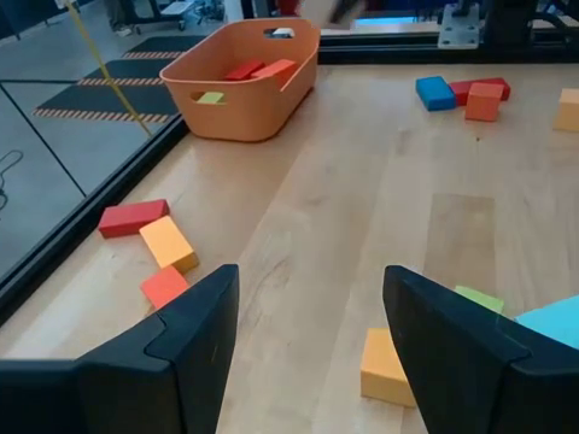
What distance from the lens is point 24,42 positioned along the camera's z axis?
428.5 centimetres

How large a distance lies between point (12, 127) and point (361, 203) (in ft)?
10.333

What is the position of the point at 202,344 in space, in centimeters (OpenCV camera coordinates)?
(-1.6, 2.3, 7.1)

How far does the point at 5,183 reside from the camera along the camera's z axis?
2103mm

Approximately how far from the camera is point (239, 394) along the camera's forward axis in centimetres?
23.3

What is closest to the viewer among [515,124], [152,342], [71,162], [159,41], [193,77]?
[152,342]

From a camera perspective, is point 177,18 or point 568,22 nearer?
point 568,22

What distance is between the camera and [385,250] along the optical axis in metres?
0.304

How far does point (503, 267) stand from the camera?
0.279m

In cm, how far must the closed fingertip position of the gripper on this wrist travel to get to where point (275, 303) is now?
17.7

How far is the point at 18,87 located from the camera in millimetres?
3239

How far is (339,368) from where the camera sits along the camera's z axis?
238 mm

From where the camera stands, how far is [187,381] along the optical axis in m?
0.064

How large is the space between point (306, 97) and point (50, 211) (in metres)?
1.780

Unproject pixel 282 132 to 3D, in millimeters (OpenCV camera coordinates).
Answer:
(-8, -100, 460)

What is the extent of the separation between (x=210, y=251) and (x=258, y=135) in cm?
16.7

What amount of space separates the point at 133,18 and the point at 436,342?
4531 mm

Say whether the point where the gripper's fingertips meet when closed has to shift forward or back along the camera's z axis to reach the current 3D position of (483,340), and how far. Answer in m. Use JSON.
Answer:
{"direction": "back", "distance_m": 0.044}

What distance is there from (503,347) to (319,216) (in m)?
0.280

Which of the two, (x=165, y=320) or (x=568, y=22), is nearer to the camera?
(x=165, y=320)

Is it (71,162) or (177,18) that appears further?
(177,18)

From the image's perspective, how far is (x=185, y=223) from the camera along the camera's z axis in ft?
1.180

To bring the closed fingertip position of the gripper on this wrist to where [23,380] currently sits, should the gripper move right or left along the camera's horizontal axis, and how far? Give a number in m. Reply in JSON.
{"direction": "left", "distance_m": 0.030}

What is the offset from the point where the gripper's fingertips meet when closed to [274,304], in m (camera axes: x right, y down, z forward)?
(-0.017, 0.043, 0.170)

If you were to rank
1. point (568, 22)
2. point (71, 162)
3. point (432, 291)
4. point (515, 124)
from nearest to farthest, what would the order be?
point (432, 291), point (515, 124), point (568, 22), point (71, 162)

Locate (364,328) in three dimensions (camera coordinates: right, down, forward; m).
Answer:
(0.049, 0.073, 0.256)

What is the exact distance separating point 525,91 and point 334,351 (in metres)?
0.395
